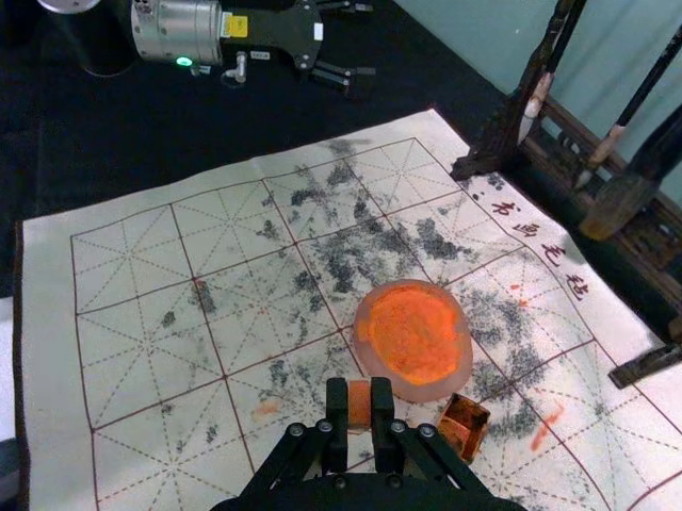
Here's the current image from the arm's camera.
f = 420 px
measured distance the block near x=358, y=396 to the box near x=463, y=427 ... 155 millimetres.
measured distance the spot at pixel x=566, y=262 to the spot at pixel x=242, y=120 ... 391 millimetres.
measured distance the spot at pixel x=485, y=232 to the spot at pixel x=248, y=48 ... 283 millimetres.
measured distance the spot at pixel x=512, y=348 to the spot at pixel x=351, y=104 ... 359 millimetres.
